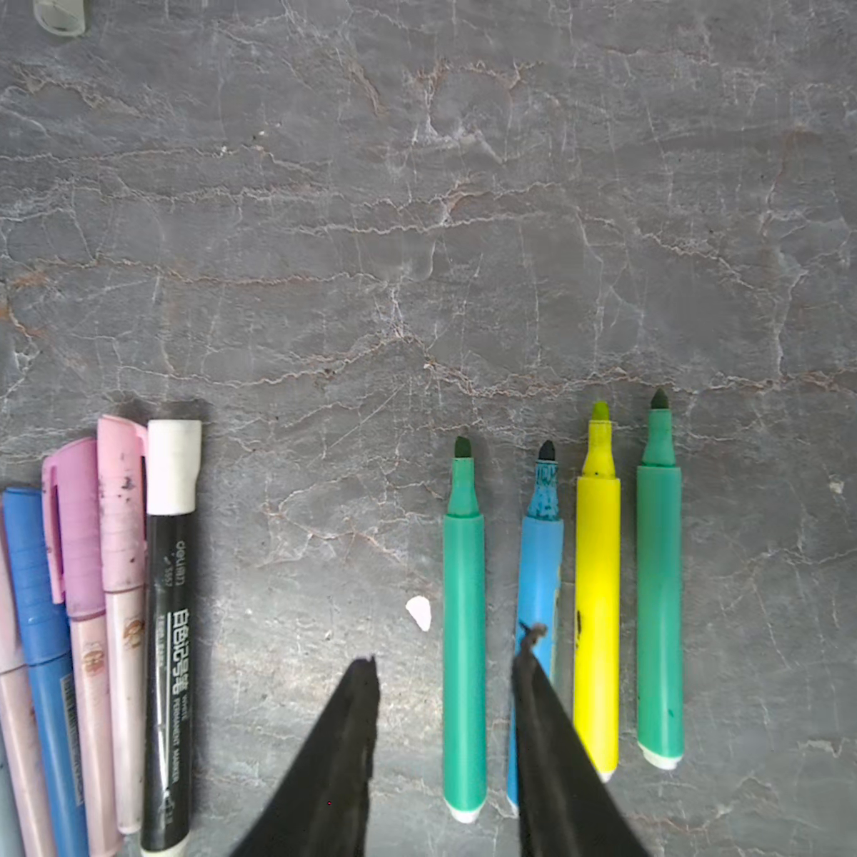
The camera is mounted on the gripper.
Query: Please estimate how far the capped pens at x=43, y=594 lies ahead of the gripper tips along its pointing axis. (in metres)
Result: 0.064 metres
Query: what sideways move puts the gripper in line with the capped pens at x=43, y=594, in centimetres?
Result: Left: 13.8 centimetres
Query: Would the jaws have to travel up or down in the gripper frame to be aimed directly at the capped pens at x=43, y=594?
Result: Down
